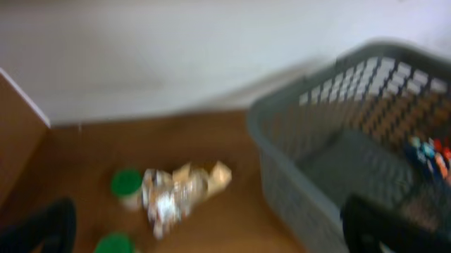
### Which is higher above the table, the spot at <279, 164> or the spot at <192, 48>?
The spot at <279, 164>

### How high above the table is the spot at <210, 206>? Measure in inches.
About 0.0 in

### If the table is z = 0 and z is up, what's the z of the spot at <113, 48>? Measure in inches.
About 9.9 in

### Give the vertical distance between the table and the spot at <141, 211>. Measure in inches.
About 0.0 in

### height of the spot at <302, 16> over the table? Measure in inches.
About 11.6 in

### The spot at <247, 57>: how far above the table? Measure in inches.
About 7.6 in

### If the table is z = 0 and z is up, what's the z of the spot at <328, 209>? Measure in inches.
About 11.0 in

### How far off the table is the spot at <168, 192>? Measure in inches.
About 1.9 in

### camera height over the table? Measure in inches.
About 21.5 in

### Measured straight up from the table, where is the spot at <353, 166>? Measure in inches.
About 1.0 in

